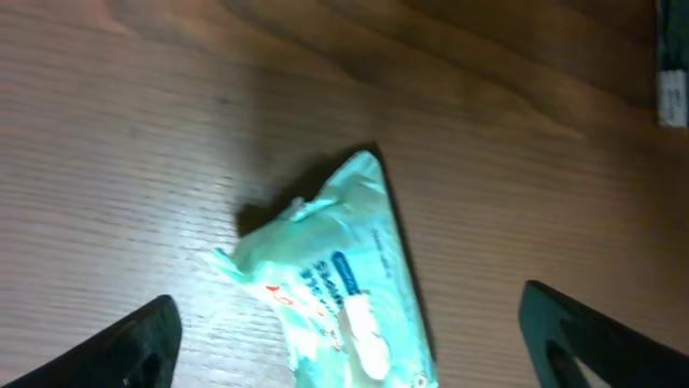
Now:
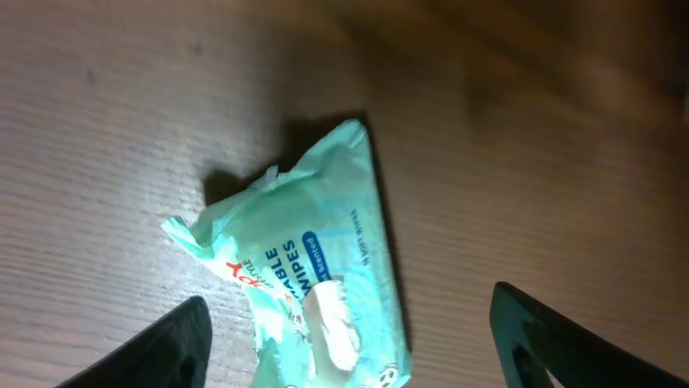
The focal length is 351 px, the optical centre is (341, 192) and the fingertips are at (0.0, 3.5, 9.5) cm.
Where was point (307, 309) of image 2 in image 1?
[341, 323]
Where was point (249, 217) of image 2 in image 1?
[282, 243]
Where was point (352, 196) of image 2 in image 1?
[371, 218]
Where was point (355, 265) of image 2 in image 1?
[380, 280]
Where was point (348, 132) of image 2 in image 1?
[361, 161]
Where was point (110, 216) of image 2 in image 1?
[153, 253]
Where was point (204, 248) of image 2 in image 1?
[245, 274]
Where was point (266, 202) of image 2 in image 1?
[296, 228]
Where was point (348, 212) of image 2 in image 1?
[369, 232]
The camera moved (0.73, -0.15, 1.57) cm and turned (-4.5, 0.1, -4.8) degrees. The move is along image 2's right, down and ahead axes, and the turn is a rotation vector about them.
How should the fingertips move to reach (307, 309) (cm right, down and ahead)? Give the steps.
In image 1: (341, 323)
Lens distortion: small
Corrected for the turn = (341, 323) rotated by (4.5, -0.1, 4.8) degrees = (331, 292)
Parallax in x = 331 - 307 = 24 px
Pixels from centre = 331 - 341 = -10 px
Depth = (focal length · move right - pixels from centre · move ahead) / parallax = (351 · 0.73 - (-10) · 1.57) / 24 = (256.23 - (-15.7)) / 24 = 271.93 / 24 = 11.3 cm
Right of the camera = (x - centre x) · depth / focal length = (307 - 341) · 11.3 / 351 = -1.1 cm
Down from the camera = (y - centre y) · depth / focal length = (309 - 192) · 11.3 / 351 = 3.8 cm
Offset = (right, down, depth) - fingertips = (-1.1, 3.8, 11.3) - (0.0, 3.5, 9.5) = (-1.1, 0.3, 1.8) cm
Between the fingers? no
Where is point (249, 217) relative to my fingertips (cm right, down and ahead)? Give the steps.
In image 1: (282, 243)
Lens distortion: small
Corrected for the turn = (282, 243) rotated by (4.5, -0.1, 4.8) degrees = (279, 210)
Parallax in x = 279 - 249 = 30 px
Pixels from centre = 279 - 341 = -62 px
Depth = (focal length · move right - pixels from centre · move ahead) / parallax = (351 · 0.73 - (-62) · 1.57) / 30 = (256.23 - (-97.34)) / 30 = 353.57 / 30 = 11.8 cm
Right of the camera = (x - centre x) · depth / focal length = (249 - 341) · 11.8 / 351 = -3.1 cm
Down from the camera = (y - centre y) · depth / focal length = (217 - 192) · 11.8 / 351 = 0.8 cm
Offset = (right, down, depth) - fingertips = (-3.1, 0.8, 11.8) - (0.0, 3.5, 9.5) = (-3.1, -2.7, 2.3) cm
Between the fingers? no
